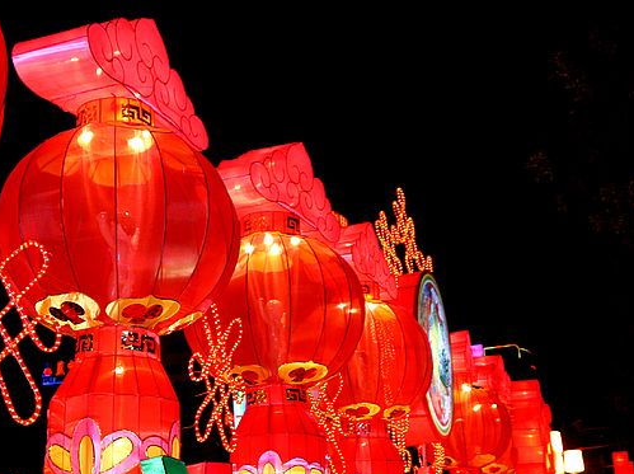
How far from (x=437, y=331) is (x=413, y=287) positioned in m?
1.14

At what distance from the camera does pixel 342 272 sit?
696cm

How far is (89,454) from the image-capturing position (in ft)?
16.1

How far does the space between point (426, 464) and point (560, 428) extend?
15.3 meters

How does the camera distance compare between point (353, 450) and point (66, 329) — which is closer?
point (66, 329)

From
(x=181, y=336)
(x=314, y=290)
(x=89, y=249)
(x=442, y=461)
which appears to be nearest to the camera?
(x=89, y=249)

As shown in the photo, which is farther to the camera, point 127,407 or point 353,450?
point 353,450

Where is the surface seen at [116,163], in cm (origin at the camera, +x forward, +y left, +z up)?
(487, 98, 36)

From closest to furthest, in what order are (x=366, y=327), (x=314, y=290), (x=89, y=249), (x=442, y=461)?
(x=89, y=249)
(x=314, y=290)
(x=366, y=327)
(x=442, y=461)

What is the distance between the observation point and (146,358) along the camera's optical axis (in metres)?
5.23

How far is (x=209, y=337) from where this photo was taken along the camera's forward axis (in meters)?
6.54

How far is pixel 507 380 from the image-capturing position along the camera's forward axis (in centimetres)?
1568

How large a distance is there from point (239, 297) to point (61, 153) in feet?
6.16

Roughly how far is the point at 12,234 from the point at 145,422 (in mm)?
1164

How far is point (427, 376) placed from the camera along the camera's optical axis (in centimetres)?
900

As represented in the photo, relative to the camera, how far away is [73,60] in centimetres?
511

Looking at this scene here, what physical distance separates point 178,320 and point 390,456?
455 cm

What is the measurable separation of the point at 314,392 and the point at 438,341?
9.85ft

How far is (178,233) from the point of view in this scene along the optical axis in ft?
15.9

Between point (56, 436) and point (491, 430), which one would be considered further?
point (491, 430)

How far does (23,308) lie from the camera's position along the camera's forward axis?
199 inches

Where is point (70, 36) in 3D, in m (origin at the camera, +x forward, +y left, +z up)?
(5.09, 1.26, 1.02)

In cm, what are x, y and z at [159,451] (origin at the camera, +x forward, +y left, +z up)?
(505, 81, -110)
